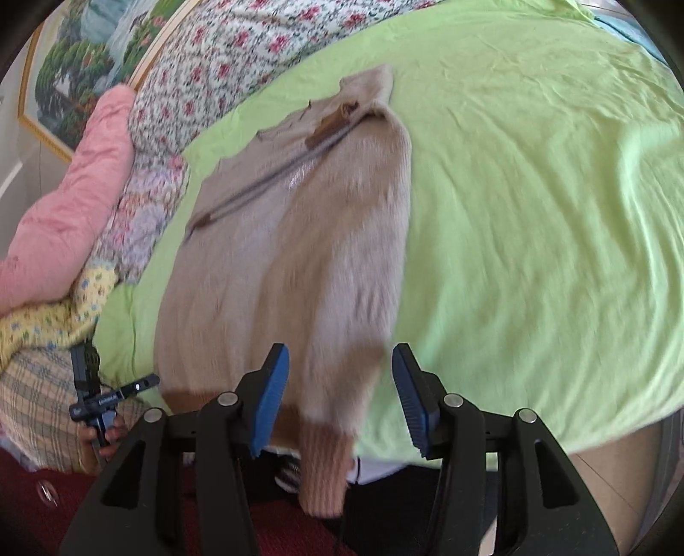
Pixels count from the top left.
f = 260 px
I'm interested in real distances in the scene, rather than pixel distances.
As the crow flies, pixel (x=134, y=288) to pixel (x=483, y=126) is 35 inches.
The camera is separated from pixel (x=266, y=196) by 12 inches.
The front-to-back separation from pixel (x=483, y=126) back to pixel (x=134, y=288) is 18 inches.
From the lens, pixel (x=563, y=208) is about 4 inches away.
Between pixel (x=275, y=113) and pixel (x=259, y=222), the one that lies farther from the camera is pixel (x=275, y=113).
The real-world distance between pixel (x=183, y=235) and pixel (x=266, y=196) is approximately 12 inches.
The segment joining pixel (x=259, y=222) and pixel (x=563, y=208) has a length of 12 inches.
